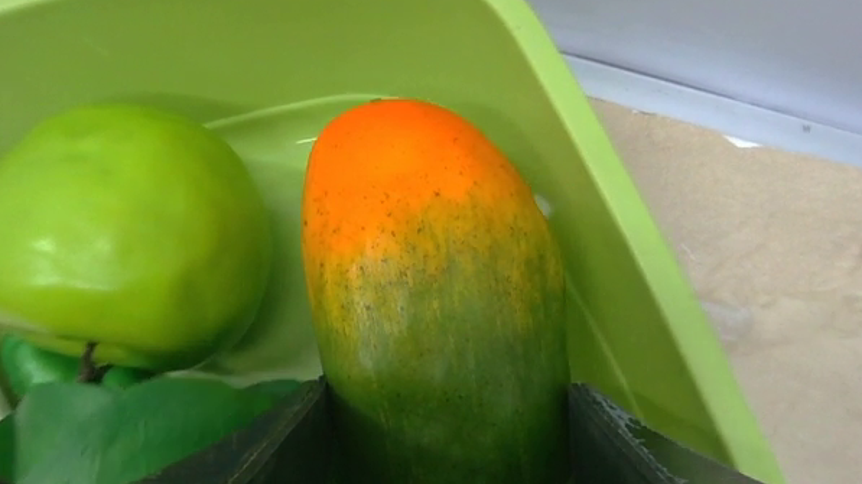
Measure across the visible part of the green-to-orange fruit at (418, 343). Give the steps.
Actual size ≈ 5.5 cm
Edges: (321, 357), (564, 323)
Size in the image = √((564 − 321)² + (357 − 323)²) = 245 px
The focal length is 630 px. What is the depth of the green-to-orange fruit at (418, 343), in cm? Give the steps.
Distance = focal length × actual size / size in the image = 630 × 5.5 / 245 = 14.1 cm
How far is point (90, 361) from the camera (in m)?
0.161
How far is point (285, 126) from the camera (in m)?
0.229
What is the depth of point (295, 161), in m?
0.233
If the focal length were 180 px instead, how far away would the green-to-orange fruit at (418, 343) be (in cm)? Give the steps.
Distance = focal length × actual size / size in the image = 180 × 5.5 / 245 = 4.0 cm
